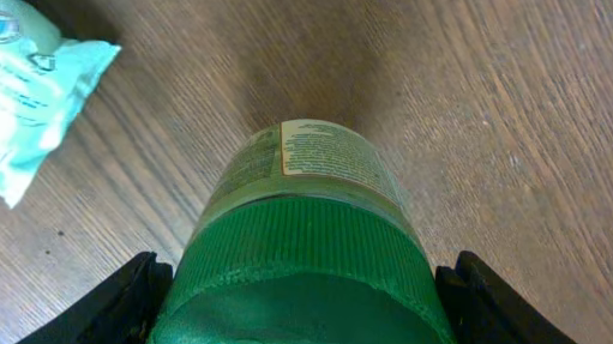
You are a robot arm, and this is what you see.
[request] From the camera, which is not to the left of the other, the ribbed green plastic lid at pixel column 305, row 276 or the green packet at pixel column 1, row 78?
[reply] The ribbed green plastic lid.
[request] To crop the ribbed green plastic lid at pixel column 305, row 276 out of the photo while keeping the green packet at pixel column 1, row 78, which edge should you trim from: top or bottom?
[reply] Bottom.
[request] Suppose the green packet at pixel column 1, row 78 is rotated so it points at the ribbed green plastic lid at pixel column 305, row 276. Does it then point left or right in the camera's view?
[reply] Right.
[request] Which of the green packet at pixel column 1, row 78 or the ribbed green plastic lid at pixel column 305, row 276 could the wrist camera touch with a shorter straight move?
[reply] The ribbed green plastic lid.
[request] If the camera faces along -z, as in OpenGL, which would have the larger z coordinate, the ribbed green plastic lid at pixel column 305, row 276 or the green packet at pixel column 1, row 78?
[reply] The ribbed green plastic lid.
